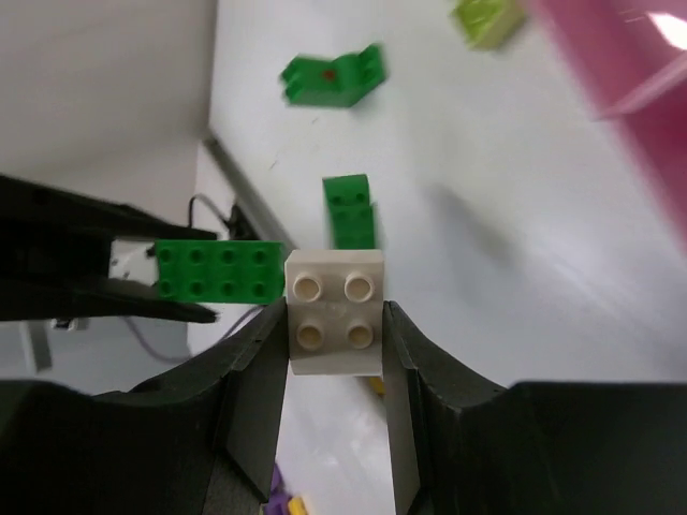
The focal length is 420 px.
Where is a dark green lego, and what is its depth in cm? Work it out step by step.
Position in the image: (323, 83)
Opposite edges: (285, 87), (385, 72)
Apparent size = √((385 - 285)² + (87 - 72)²) = 101 px
Actual size ≈ 8.8 cm
Distance = focal length · actual size / apparent size = 420 · 8.8 / 101 = 36.6 cm
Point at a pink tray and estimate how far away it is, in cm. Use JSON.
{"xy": [624, 47], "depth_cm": 21.0}
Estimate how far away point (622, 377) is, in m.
0.241
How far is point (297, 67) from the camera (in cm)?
35.7
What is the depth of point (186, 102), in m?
0.741
